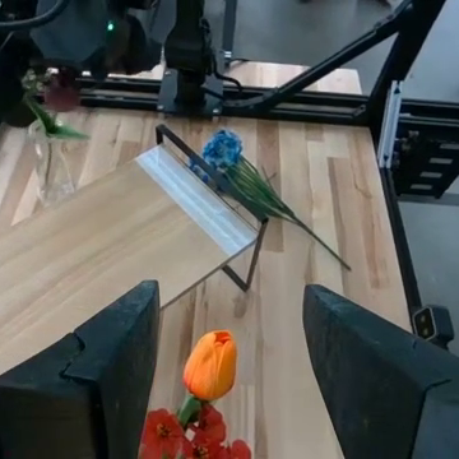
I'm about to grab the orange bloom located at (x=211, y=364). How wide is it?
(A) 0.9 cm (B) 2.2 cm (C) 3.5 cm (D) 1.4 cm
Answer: (C) 3.5 cm
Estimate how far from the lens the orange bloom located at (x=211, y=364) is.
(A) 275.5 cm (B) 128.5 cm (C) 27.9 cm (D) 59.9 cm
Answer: (C) 27.9 cm
